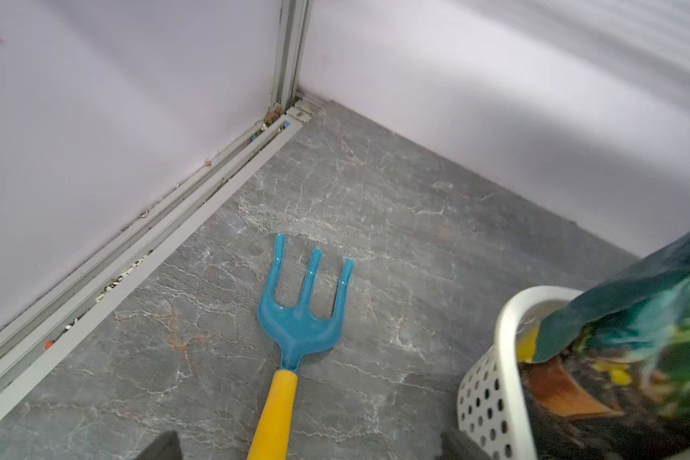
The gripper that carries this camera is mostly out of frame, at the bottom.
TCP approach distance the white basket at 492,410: 7.3 cm
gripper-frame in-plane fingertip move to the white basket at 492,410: right: 11.5 cm and down: 7.1 cm
